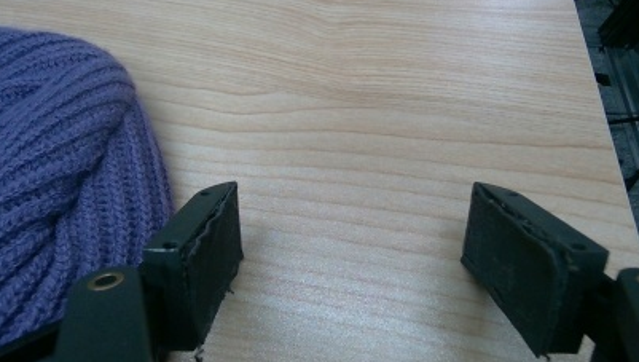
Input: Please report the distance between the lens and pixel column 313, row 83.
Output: Somewhere near 14.1 cm.
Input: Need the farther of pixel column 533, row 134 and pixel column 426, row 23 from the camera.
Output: That would be pixel column 426, row 23.
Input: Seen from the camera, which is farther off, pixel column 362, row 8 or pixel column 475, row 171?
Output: I'd go with pixel column 362, row 8.
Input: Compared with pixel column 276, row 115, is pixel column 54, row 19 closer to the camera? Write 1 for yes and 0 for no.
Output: 0
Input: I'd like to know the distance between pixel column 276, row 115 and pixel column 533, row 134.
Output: Roughly 9.5 cm.
